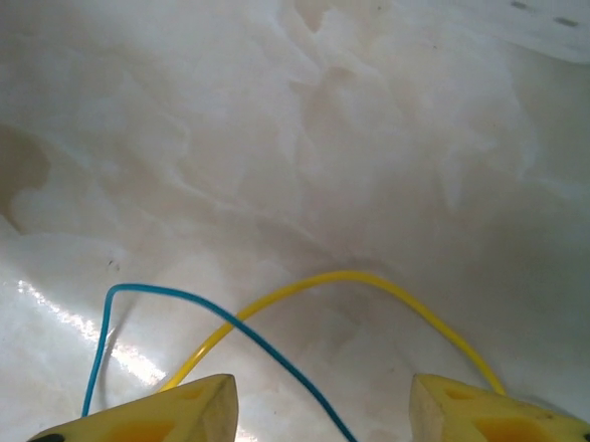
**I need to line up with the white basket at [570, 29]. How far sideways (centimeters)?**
Should be 7.6 cm right.

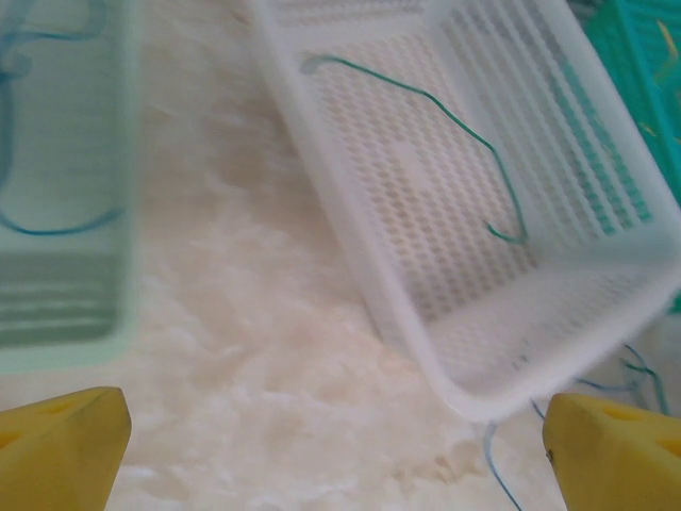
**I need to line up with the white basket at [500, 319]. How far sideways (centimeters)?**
Should be 12.6 cm right.

